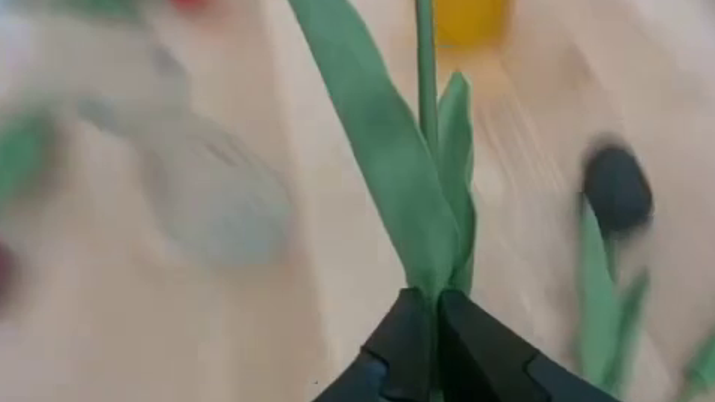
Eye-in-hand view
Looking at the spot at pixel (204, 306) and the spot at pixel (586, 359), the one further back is the spot at pixel (204, 306).
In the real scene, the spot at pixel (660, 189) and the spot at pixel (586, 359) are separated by 0.104 m, point to point.
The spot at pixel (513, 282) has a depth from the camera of 0.232 m.
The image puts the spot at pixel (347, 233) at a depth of 0.264 m.
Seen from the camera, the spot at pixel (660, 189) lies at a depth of 0.243 m.
